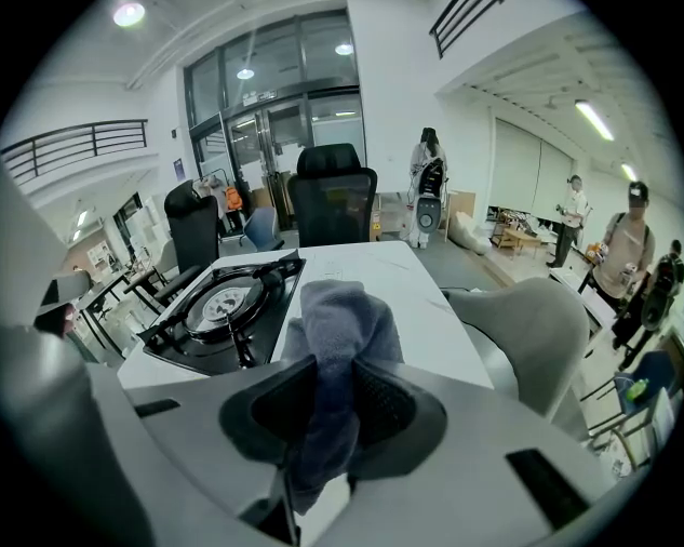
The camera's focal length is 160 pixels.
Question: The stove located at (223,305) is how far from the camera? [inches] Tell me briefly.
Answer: Looking through the camera, the stove located at (223,305) is about 8.2 inches away.

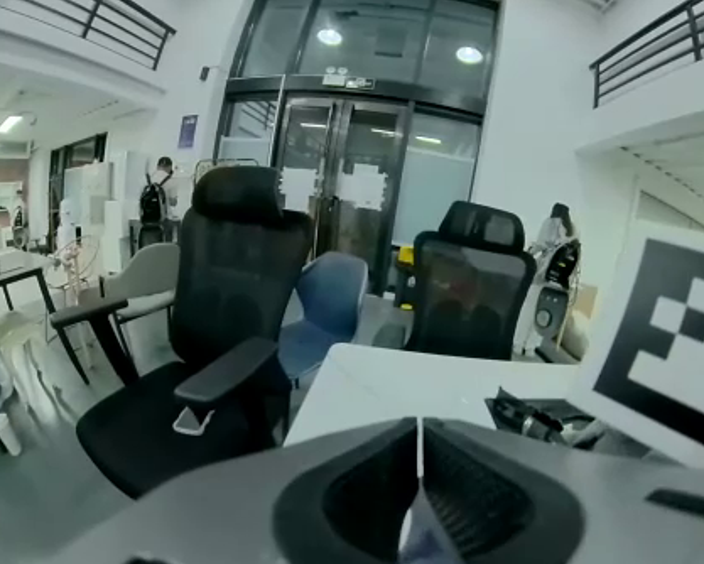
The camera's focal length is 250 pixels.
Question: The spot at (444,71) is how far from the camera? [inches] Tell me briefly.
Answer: Looking through the camera, the spot at (444,71) is about 103.0 inches away.

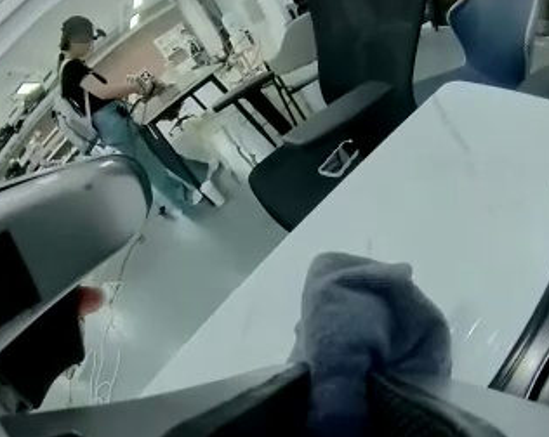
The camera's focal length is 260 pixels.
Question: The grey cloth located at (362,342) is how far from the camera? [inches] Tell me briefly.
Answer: Looking through the camera, the grey cloth located at (362,342) is about 3.5 inches away.

